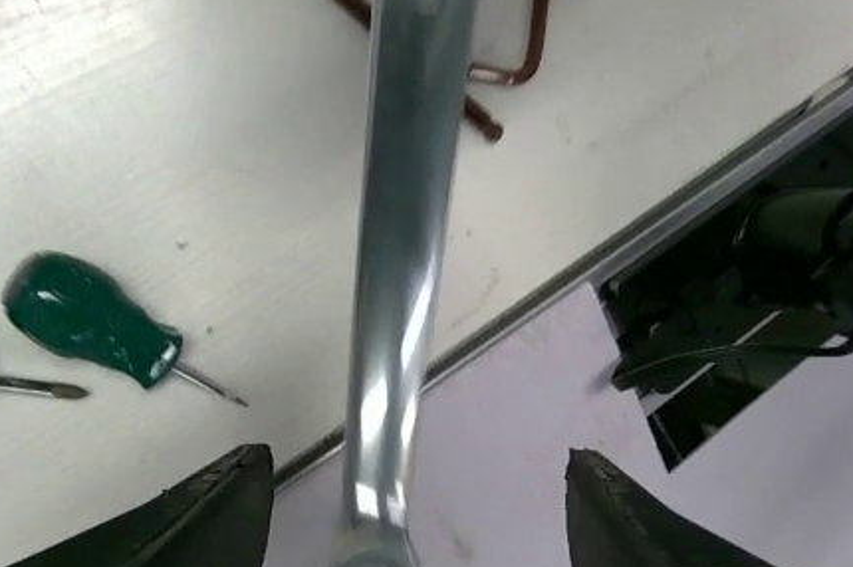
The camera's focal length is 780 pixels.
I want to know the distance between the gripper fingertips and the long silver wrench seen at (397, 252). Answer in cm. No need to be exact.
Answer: Approx. 5cm
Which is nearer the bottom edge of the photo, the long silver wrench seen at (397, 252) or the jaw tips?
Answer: The jaw tips
